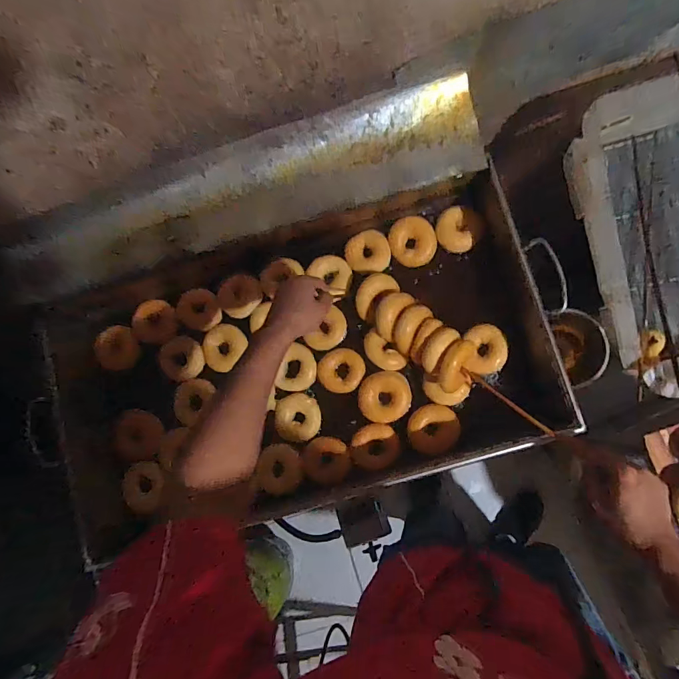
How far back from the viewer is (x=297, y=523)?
1.313 meters

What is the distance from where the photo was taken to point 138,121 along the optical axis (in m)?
0.608

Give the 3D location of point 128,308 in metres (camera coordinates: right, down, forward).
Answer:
(-0.432, -0.058, 0.907)

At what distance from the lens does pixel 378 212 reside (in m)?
0.773

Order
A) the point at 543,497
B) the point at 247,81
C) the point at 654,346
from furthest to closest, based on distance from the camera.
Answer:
the point at 543,497, the point at 654,346, the point at 247,81

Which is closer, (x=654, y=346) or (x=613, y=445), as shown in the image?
(x=654, y=346)

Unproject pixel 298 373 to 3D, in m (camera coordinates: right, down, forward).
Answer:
(-0.072, 0.069, 0.782)

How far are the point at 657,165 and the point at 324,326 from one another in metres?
0.661

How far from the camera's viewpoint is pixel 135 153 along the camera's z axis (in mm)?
656

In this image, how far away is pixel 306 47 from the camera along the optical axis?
556 millimetres

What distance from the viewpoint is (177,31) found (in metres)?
0.514

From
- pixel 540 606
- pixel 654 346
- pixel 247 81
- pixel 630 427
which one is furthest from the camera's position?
pixel 630 427

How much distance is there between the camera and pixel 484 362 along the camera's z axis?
2.410ft

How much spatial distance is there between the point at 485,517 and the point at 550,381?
91.9cm

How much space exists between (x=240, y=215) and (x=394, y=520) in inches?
35.86

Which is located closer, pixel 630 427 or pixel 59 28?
pixel 59 28

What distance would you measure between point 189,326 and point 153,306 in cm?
7.3

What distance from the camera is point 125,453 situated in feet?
2.478

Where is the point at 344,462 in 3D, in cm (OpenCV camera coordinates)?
(1.3, 22.2, 71.7)

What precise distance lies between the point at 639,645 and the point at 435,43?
5.185 feet

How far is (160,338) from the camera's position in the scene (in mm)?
844

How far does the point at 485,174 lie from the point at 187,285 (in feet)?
2.161

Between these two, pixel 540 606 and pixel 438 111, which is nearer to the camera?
pixel 540 606
